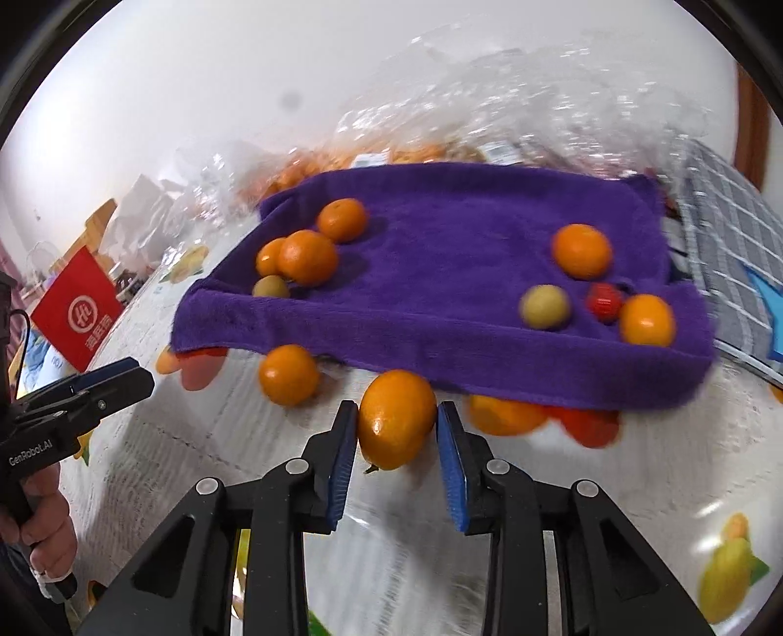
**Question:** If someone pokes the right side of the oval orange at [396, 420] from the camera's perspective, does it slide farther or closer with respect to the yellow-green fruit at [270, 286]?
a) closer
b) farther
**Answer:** a)

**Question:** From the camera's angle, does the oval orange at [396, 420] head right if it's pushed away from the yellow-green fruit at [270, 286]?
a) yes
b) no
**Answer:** a)

